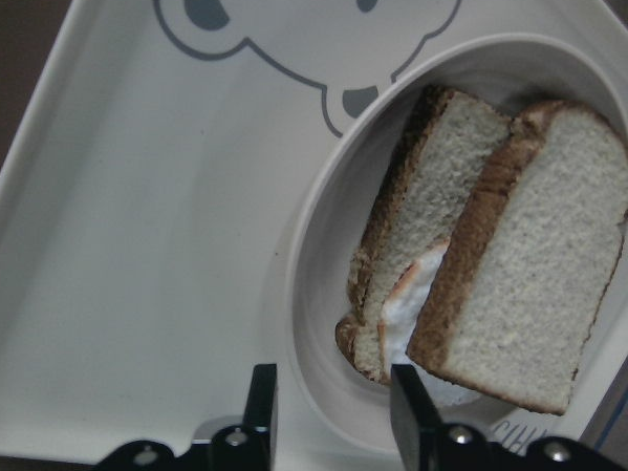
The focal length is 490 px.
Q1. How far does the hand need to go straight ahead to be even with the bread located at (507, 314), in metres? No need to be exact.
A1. ~0.05 m.

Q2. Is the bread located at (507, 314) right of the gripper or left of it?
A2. Right.

